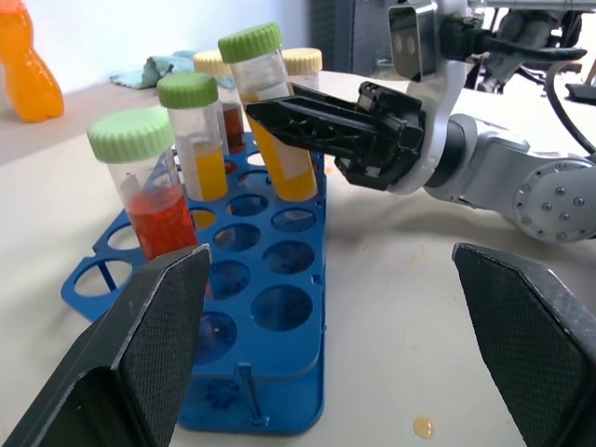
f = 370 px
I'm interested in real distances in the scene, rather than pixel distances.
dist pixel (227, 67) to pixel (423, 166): 0.15 m
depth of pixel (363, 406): 0.17 m
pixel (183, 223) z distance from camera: 0.18 m
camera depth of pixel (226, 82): 0.27 m
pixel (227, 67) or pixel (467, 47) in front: pixel (467, 47)
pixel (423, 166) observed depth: 0.22 m
